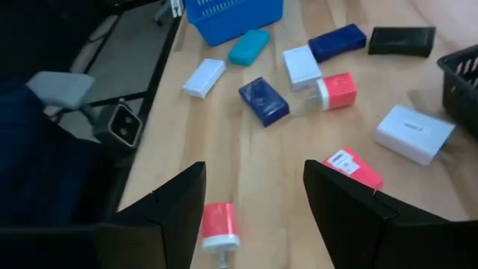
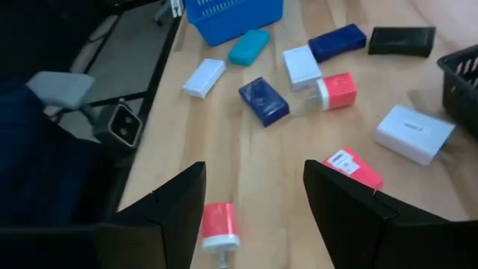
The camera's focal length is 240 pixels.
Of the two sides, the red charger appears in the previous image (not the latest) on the right.
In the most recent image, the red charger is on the right.
